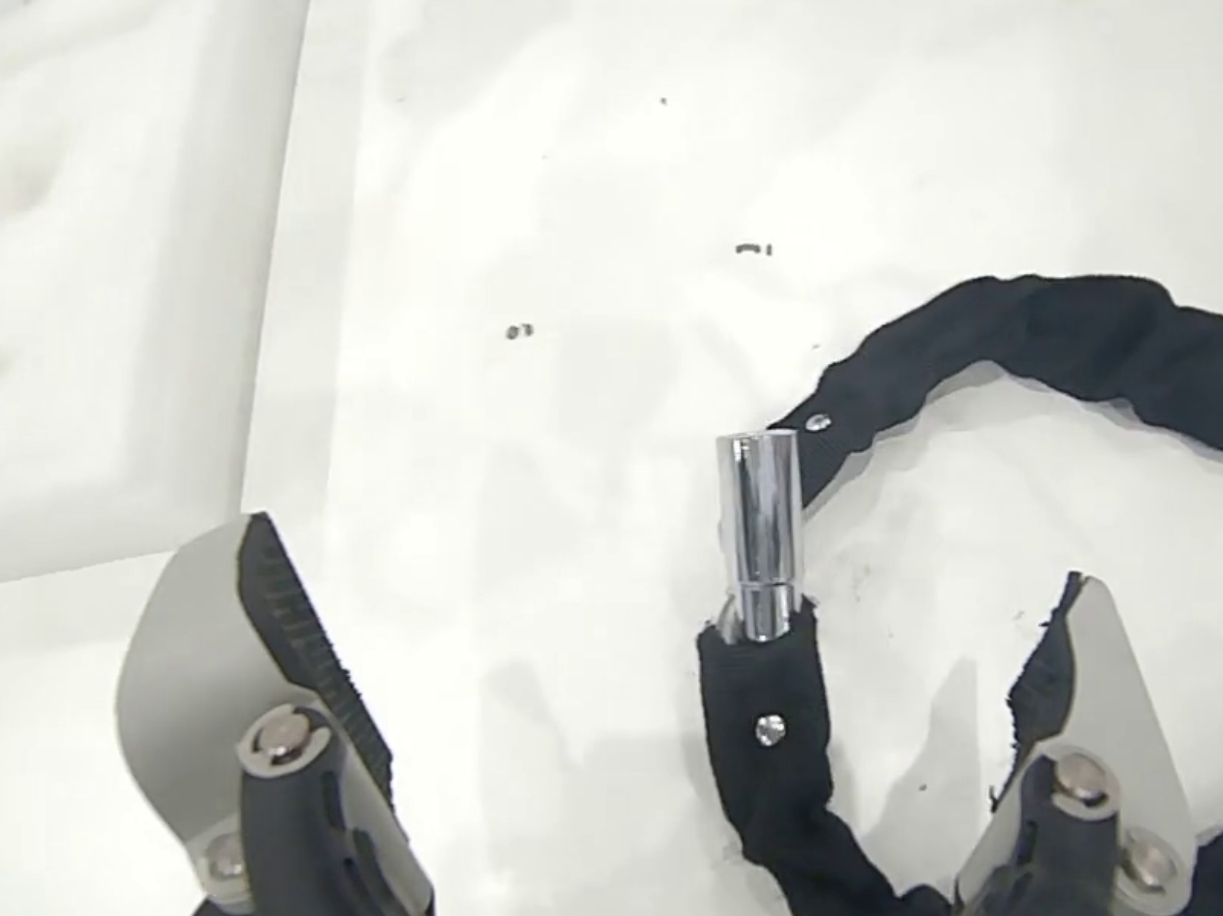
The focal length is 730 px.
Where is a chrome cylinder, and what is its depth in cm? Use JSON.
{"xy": [752, 464], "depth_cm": 16.3}
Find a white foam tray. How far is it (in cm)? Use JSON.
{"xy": [6, 369], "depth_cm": 23.3}
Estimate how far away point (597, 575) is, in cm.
20.7
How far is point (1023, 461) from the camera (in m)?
0.196
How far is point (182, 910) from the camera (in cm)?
19.4
